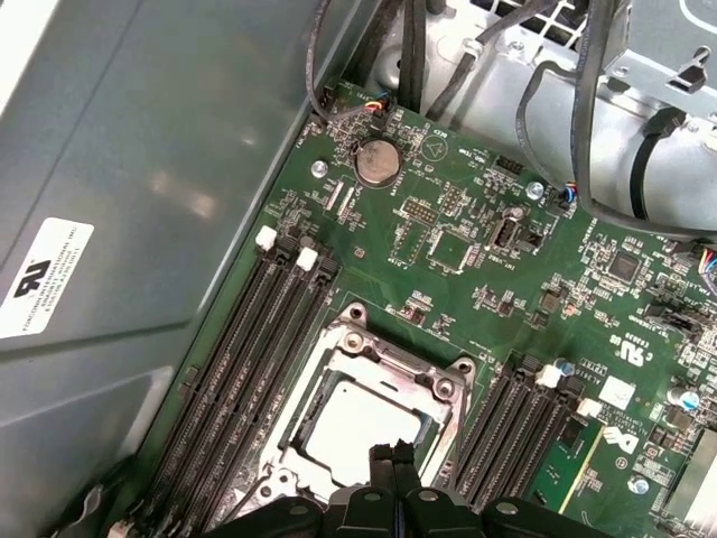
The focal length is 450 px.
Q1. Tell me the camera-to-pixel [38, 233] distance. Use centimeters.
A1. 9.4 centimeters

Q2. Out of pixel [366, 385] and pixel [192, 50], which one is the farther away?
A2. pixel [366, 385]

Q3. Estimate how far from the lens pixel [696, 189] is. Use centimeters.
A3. 21.2 centimeters

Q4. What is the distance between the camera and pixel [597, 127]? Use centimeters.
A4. 21.4 centimeters

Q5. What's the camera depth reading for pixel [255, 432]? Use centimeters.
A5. 20.6 centimeters

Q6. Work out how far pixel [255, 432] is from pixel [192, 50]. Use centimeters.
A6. 16.0 centimeters

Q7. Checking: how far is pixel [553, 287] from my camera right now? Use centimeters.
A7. 20.2 centimeters

